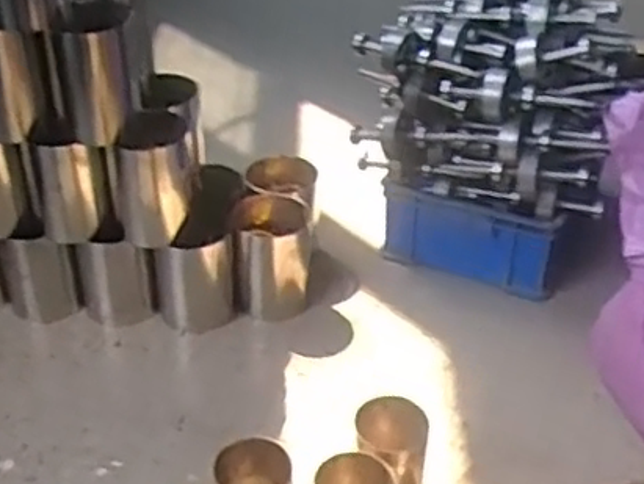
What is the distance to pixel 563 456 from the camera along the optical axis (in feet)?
3.944

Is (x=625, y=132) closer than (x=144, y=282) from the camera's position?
Yes

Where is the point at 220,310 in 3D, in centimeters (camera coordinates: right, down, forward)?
(-15.3, 10.3, 136.1)

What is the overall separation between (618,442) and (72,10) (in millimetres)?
904

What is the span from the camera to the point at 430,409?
1269mm

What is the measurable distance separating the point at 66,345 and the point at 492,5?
81.4 centimetres

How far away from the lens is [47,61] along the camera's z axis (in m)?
1.160

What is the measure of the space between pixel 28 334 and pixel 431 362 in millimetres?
592

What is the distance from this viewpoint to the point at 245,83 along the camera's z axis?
1.968 meters

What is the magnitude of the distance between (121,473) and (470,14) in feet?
2.700

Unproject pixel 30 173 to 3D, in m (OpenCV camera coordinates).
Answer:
(-0.404, -0.095, 1.252)

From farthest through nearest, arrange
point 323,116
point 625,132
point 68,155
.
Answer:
point 323,116
point 68,155
point 625,132

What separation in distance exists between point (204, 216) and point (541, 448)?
596 mm

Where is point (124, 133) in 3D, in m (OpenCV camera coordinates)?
(-0.267, -0.146, 1.229)

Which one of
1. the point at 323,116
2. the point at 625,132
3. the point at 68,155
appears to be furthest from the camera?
the point at 323,116

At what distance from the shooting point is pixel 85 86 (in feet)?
3.883

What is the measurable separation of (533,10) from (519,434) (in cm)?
60.0

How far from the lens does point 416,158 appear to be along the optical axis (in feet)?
4.642

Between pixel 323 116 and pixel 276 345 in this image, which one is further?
pixel 323 116

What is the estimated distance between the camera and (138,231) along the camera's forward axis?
1.279m

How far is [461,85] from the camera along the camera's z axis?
137.8 centimetres

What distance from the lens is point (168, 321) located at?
53.63 inches
